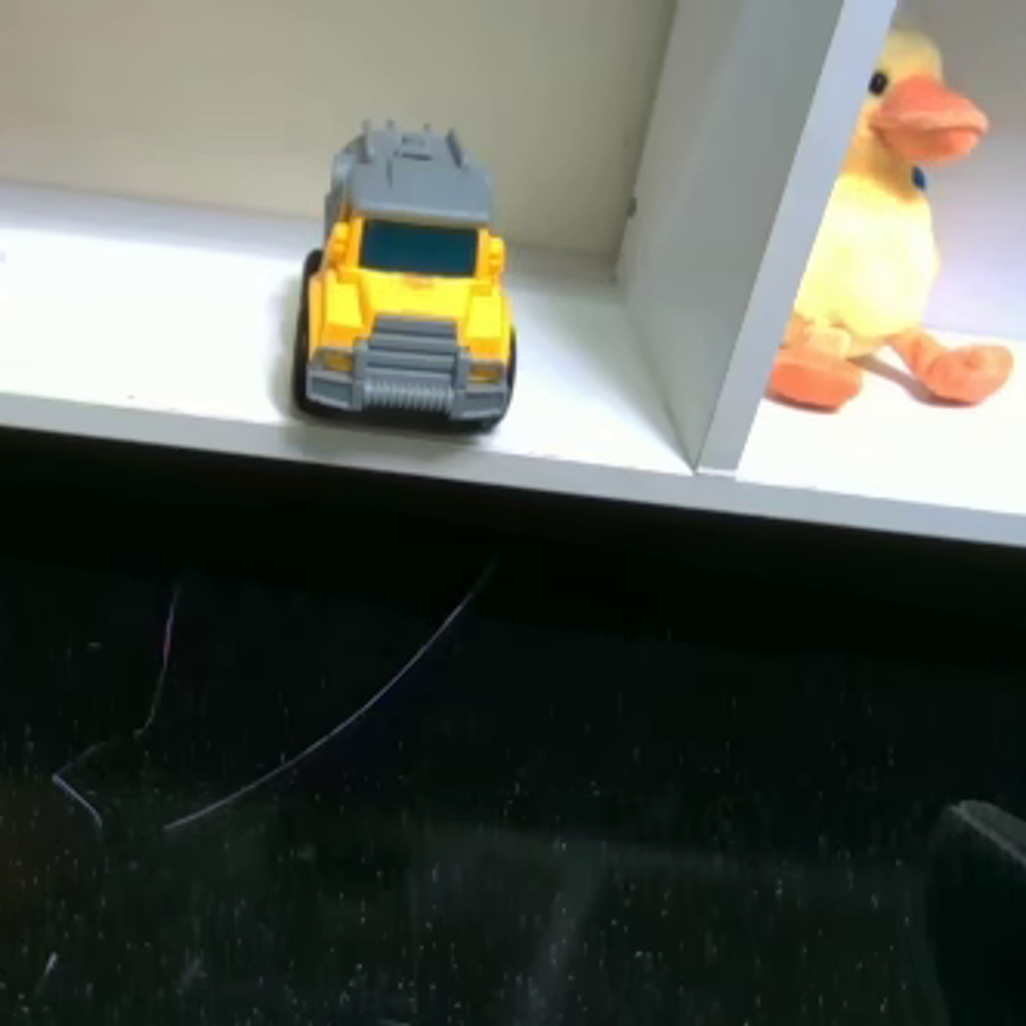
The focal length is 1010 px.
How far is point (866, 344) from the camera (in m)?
0.35
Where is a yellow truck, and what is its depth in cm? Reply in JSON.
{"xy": [409, 282], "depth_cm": 26.9}
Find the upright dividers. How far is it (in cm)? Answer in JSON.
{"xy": [743, 217], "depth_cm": 28.2}
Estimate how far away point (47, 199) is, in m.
0.44
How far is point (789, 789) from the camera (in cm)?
32.1
